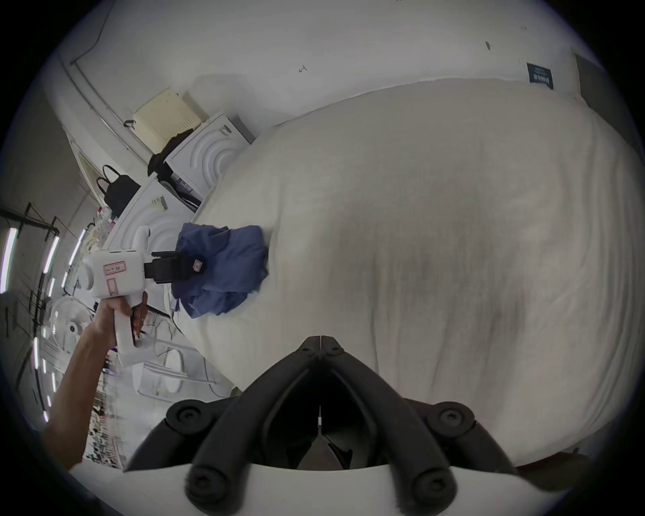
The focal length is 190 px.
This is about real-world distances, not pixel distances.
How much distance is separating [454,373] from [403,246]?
0.152m

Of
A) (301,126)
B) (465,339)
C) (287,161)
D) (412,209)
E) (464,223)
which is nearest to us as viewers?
(465,339)

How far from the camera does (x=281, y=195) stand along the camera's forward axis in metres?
0.420

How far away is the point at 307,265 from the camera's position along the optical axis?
0.903 ft

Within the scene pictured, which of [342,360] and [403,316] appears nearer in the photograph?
[342,360]

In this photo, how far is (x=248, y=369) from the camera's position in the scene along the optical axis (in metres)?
0.239

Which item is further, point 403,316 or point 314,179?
point 314,179

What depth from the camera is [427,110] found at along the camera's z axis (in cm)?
34.6

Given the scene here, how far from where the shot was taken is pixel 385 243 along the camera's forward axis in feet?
0.757

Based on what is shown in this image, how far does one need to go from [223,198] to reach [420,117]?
0.701m

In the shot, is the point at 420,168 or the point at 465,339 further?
the point at 420,168

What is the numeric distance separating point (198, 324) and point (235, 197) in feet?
1.390

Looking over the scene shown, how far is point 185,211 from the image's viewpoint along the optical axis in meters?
0.843

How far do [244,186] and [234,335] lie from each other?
1.648 feet

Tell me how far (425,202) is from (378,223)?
74 millimetres

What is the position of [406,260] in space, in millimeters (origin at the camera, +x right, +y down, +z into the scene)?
(96, 2, 207)

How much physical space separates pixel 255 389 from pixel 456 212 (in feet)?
0.865

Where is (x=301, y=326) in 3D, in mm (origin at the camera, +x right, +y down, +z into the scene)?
(-28, 87, 232)

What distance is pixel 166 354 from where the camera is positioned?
3.847 feet

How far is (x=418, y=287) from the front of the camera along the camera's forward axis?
18.6 cm

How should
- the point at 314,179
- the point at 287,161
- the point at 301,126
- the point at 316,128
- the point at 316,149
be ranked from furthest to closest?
the point at 301,126, the point at 316,128, the point at 287,161, the point at 316,149, the point at 314,179

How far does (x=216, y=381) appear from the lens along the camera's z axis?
2.785ft

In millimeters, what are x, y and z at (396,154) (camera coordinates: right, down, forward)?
(138, -195, 306)
